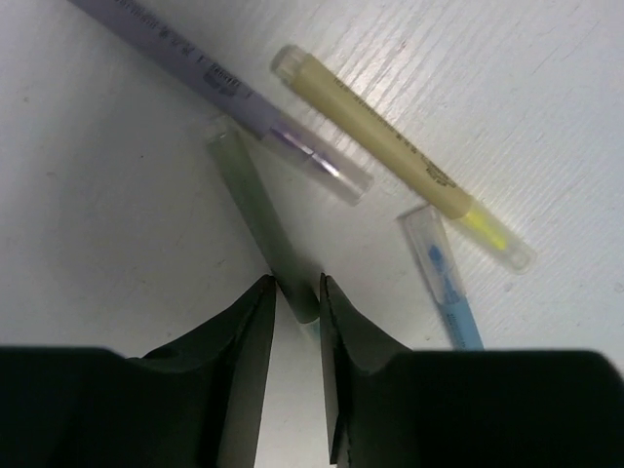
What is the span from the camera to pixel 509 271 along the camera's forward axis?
0.522ft

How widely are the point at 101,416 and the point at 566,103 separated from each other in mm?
161

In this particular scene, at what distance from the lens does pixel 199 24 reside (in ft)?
0.37

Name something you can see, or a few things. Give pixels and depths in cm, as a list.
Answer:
- pale green pen (258, 219): 13.5 cm
- purple pen (195, 70): 11.3 cm
- blue highlighter (444, 278): 15.3 cm
- yellow highlighter (390, 146): 12.7 cm

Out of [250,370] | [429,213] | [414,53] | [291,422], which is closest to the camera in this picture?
[250,370]

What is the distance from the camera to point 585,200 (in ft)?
0.49

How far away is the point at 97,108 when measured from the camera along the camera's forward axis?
0.12 metres

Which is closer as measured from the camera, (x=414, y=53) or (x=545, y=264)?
(x=414, y=53)

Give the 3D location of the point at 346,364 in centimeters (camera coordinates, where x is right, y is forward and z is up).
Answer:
(0.6, 6.9, -2.2)

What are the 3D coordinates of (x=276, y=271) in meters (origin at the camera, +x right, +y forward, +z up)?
(-0.014, 0.145, -0.012)

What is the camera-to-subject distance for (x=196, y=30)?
4.41 inches

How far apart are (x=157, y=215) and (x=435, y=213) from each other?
101 mm

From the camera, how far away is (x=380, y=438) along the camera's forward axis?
4.8 cm

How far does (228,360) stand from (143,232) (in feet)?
0.26

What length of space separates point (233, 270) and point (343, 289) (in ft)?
0.14

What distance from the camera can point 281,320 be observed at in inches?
6.17

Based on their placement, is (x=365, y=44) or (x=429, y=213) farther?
(x=429, y=213)

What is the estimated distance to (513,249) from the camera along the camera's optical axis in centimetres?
15.2
